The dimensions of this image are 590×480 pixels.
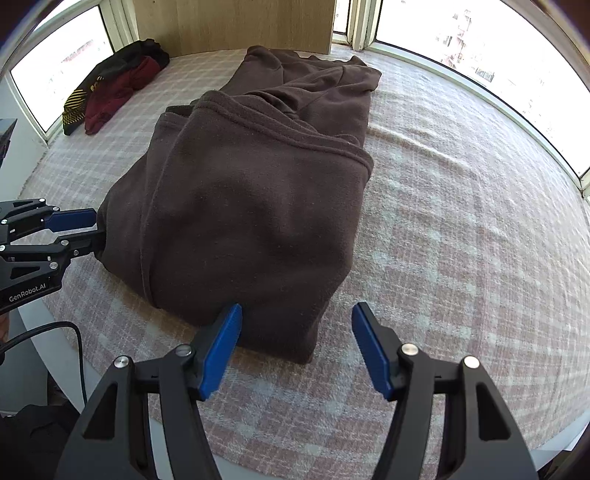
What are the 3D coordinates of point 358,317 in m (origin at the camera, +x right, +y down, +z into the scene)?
(0.032, 0.035, 0.106)

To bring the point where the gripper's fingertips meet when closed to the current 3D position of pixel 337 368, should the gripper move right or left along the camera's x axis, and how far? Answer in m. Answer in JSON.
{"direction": "right", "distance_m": 0.028}

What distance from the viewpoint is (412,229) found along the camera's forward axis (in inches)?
7.04

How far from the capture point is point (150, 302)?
130 millimetres

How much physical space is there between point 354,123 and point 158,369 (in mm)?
249

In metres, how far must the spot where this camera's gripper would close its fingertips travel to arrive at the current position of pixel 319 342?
0.038

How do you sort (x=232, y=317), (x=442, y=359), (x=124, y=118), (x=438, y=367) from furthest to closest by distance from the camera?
(x=124, y=118) → (x=442, y=359) → (x=232, y=317) → (x=438, y=367)

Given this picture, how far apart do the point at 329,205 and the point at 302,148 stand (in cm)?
4.4

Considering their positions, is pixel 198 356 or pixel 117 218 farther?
pixel 117 218

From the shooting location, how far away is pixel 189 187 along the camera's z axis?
0.410 ft

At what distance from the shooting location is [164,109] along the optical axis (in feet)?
0.861

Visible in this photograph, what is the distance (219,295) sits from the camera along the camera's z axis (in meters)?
0.125

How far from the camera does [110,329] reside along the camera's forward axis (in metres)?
0.146

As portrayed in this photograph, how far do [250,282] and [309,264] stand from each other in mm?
34

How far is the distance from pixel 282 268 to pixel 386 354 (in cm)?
7.2

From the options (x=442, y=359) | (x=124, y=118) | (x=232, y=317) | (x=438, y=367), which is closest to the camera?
(x=438, y=367)

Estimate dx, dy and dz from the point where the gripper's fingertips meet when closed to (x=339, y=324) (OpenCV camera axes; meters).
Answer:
(0.030, 0.018, 0.022)

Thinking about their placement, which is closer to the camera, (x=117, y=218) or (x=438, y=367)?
(x=438, y=367)

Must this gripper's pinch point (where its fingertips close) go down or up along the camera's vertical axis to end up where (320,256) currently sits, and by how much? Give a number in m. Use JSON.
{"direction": "up", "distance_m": 0.031}

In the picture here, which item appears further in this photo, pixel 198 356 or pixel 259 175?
pixel 259 175

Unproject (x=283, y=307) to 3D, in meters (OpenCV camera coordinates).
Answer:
(-0.006, 0.033, 0.122)

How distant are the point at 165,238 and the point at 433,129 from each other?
334mm

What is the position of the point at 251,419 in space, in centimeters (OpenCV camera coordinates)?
(-3.1, 12.1, 12.4)

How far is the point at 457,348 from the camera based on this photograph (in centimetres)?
13.8

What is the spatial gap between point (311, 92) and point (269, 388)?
11.01 inches

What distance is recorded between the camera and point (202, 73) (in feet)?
1.017

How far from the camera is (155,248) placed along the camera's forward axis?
0.125 meters
